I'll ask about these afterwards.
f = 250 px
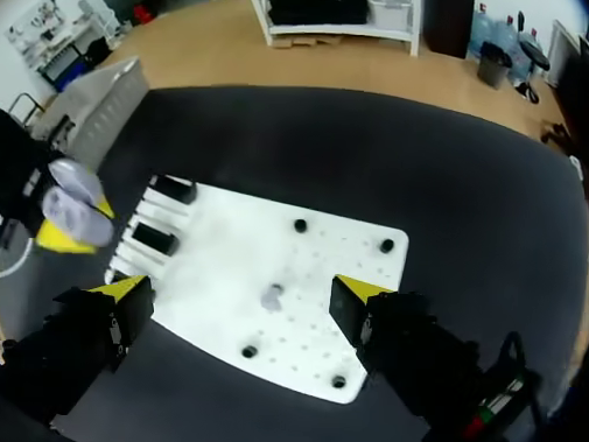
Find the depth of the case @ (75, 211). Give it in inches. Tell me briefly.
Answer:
The case @ (75, 211) sits about 3.9 inches away.
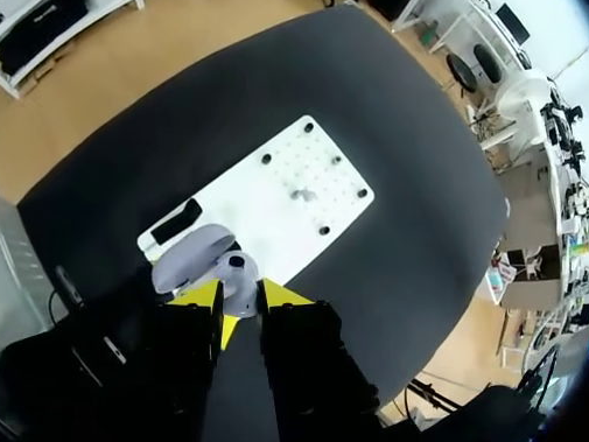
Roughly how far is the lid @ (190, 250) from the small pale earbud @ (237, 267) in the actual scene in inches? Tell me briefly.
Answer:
Close to 1.0 inches.
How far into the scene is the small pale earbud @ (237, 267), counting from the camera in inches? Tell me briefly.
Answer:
Maybe 4.8 inches.
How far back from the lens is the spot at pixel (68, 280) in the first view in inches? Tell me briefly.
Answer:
Looks like 9.5 inches.
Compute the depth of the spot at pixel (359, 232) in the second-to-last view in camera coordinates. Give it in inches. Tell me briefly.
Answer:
8.6 inches from the camera.
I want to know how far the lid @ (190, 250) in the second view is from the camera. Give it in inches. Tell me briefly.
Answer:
That's 4.3 inches.
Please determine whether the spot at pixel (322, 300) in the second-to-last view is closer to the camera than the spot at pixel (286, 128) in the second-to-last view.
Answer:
Yes
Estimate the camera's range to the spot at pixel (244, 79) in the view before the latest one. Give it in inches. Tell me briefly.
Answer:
It's roughly 58.2 inches from the lens.
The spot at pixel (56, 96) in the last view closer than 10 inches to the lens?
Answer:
No
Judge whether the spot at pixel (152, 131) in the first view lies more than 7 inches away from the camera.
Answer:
Yes
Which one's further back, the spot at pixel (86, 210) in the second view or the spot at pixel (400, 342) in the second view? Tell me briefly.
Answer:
The spot at pixel (400, 342) in the second view is more distant.
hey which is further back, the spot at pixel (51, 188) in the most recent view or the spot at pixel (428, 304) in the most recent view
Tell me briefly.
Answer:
It's the spot at pixel (428, 304) in the most recent view.
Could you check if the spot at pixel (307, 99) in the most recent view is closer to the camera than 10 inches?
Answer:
No
